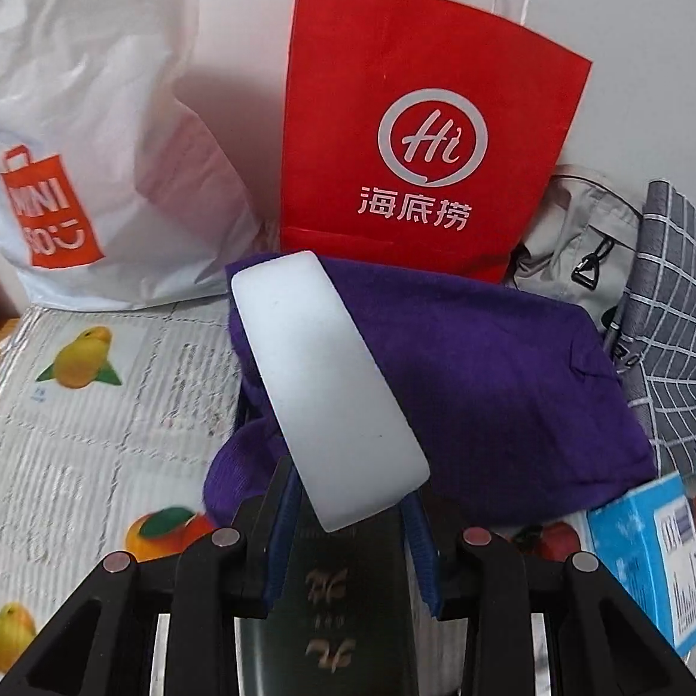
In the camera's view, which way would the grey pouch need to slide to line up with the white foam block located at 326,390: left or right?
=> Left
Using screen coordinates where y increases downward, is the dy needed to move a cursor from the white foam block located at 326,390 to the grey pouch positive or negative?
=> Negative
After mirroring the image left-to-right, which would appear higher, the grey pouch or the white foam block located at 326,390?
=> The grey pouch
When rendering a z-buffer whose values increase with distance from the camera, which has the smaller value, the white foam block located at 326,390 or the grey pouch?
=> The white foam block
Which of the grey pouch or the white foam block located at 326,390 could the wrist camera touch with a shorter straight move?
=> The white foam block
